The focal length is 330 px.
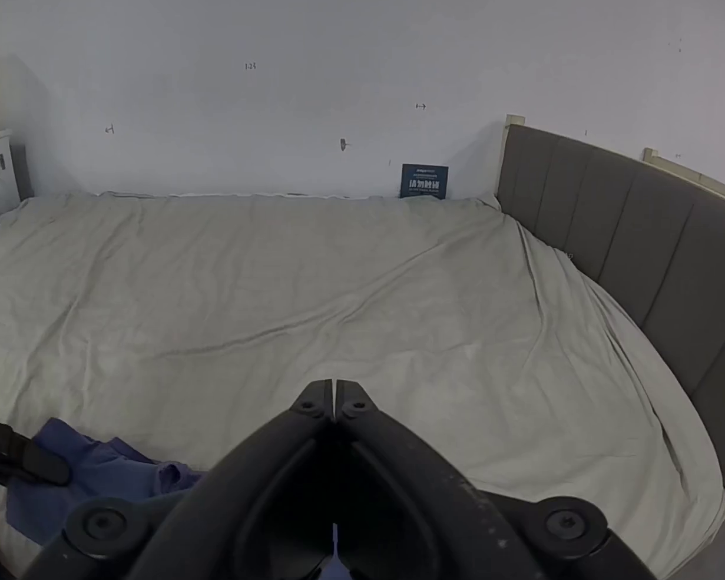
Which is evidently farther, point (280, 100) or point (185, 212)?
point (280, 100)

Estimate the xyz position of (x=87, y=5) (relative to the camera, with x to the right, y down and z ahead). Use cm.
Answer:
(-110.5, -109.4, 66.5)

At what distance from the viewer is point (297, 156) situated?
111.0cm

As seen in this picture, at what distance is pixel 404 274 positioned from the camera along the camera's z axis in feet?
2.18

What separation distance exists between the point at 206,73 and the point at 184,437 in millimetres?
1150

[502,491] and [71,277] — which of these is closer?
[502,491]

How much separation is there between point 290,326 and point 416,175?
0.86 m

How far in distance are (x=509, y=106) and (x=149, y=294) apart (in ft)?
4.16

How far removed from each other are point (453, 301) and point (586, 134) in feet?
3.67

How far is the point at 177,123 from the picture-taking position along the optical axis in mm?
1005

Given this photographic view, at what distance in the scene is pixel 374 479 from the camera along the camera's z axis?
72 millimetres

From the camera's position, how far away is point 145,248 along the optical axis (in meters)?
0.68

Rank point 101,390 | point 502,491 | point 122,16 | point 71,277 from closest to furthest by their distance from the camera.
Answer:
point 502,491
point 101,390
point 71,277
point 122,16

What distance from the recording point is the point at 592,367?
0.45 meters

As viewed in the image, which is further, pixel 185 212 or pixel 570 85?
pixel 570 85

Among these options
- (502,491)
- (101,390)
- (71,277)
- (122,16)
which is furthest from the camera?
(122,16)

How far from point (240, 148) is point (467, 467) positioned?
1167mm

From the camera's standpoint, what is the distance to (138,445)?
12.34 inches

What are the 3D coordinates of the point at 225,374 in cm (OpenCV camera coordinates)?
(-18.4, 12.0, 42.8)

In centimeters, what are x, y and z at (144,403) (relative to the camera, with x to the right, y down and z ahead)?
(-27.8, 15.8, 36.4)

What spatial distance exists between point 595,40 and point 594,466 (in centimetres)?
146.9

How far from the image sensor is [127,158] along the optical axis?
1054mm

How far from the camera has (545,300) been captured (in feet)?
1.92
